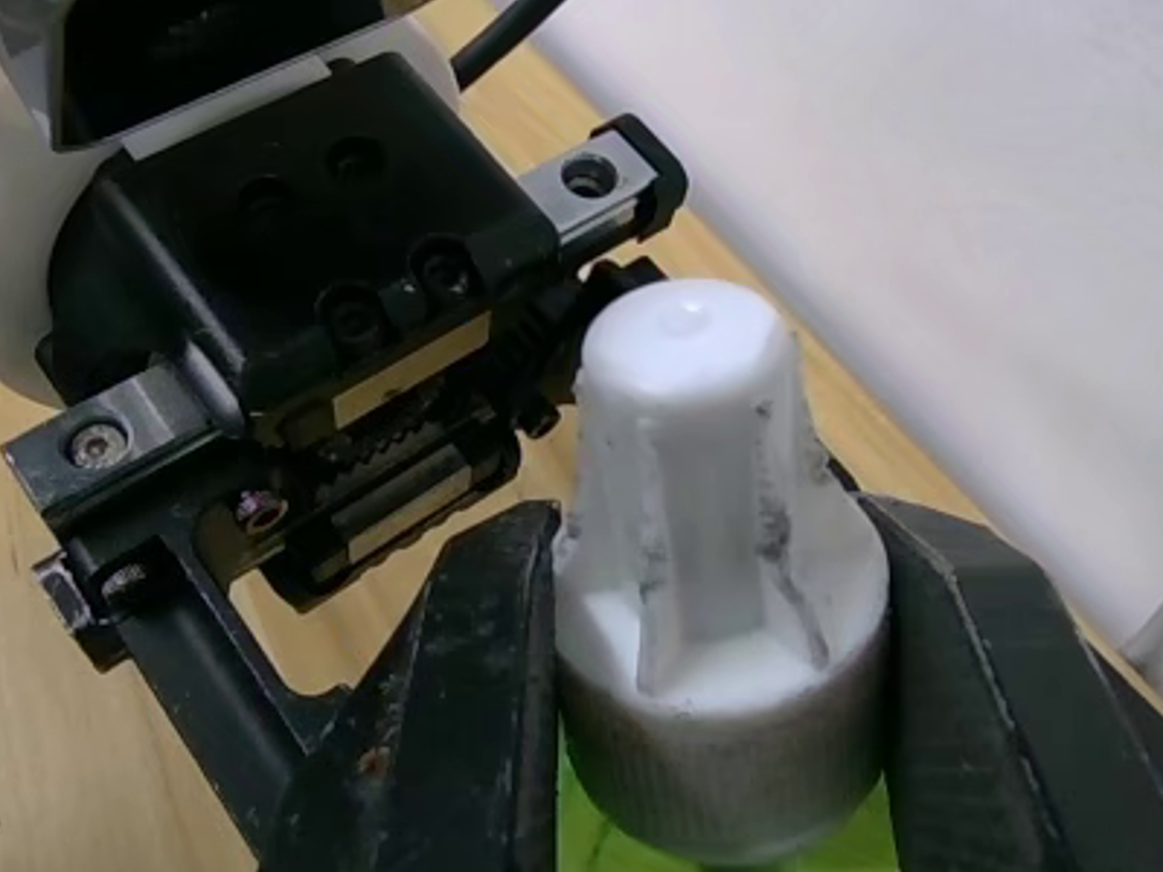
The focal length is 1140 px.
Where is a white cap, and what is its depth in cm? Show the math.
Location: (722, 571)
Edge pixels: (721, 283), (721, 864)
Size in the image = 864 − 283 = 581 px
Actual size ≈ 4.2 cm
Depth = focal length × actual size / size in the image = 1140 × 4.2 / 581 = 8.2 cm
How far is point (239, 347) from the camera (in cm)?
10.8
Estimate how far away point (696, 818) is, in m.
0.080
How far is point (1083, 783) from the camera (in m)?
0.062
